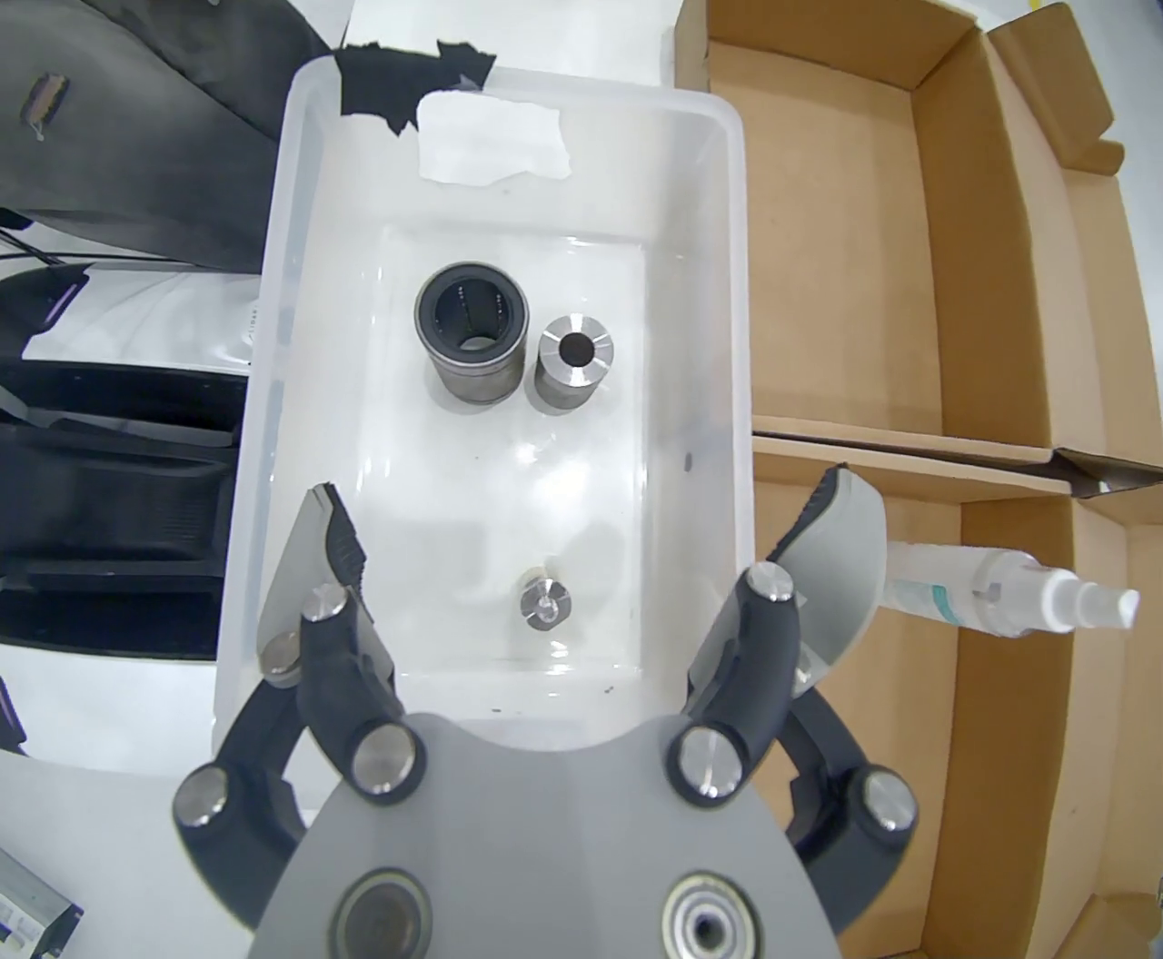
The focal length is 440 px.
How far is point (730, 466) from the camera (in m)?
0.177
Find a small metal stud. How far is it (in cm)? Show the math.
Position in the image: (545, 606)
Opposite edges: (524, 618), (559, 583)
Size in the image = √((559 - 524)² + (618 - 583)²) = 49 px
True size ≈ 2.3 cm
Distance = focal length × true size / size in the image = 440 × 2.3 / 49 = 20.7 cm
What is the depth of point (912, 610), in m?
0.223
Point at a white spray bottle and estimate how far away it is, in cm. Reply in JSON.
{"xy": [1001, 601], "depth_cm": 17.3}
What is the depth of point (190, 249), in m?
0.472
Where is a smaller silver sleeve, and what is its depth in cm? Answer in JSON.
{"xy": [574, 357], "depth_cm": 22.7}
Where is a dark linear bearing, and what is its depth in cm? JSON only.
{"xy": [472, 332], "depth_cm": 24.7}
